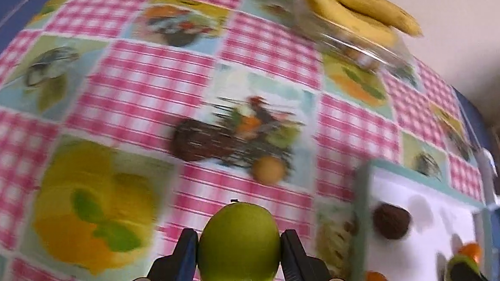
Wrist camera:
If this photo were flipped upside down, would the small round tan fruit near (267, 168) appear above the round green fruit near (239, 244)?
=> no
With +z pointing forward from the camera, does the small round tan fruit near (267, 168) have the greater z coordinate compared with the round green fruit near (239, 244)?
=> yes
